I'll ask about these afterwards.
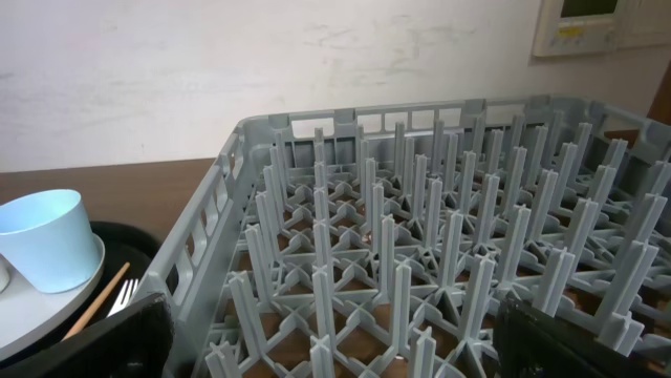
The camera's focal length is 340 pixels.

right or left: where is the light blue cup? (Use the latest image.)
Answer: left
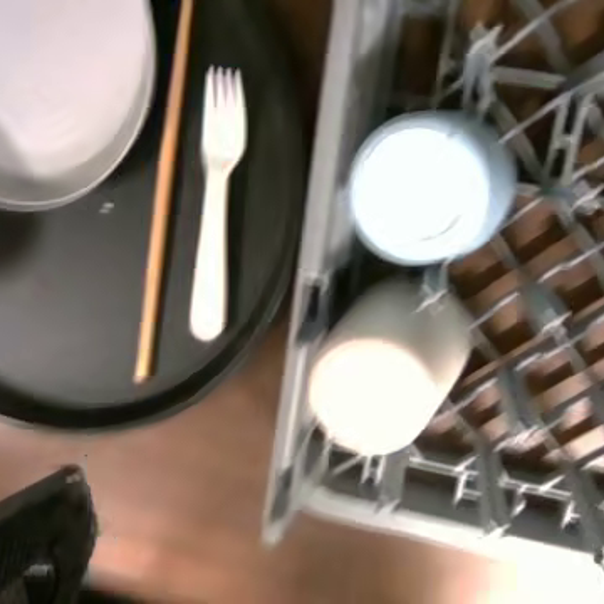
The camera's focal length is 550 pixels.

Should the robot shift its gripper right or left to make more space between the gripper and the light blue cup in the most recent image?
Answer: left
